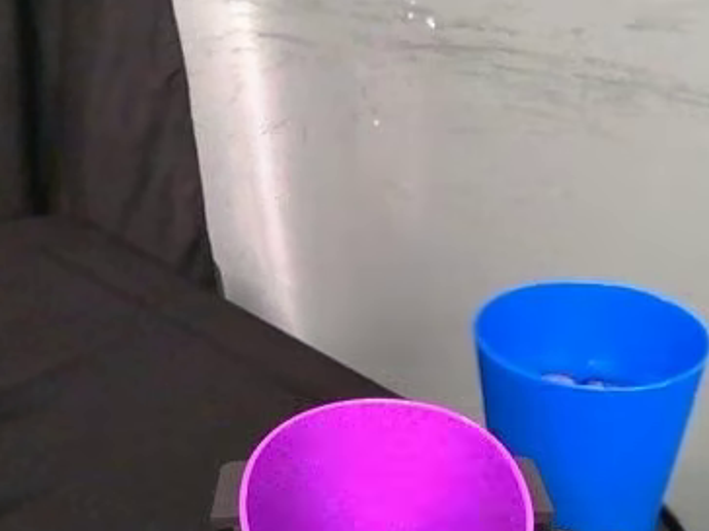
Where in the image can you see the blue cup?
(587,380)

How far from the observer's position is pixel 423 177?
2.692 feet

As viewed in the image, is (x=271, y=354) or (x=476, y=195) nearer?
(x=271, y=354)

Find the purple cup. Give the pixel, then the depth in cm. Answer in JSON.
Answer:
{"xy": [382, 522], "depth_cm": 17.0}

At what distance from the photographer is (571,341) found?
251 millimetres

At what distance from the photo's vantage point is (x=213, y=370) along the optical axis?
538mm

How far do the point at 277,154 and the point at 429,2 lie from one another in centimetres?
35.7

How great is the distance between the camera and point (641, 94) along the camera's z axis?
1.964ft

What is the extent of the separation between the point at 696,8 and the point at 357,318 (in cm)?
57.7

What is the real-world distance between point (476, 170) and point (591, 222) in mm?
132

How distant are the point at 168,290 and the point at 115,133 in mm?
302

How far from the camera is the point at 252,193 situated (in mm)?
1100

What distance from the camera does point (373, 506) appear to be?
0.554ft

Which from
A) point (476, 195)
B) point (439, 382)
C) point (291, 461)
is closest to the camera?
point (291, 461)

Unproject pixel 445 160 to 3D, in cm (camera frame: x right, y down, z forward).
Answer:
(9.2, -10.8, 78.6)

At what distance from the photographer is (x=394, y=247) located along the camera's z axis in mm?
899

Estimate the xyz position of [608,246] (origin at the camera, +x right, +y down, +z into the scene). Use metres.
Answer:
(0.218, -0.017, 0.668)

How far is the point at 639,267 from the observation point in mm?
652

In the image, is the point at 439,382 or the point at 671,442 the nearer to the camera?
the point at 671,442
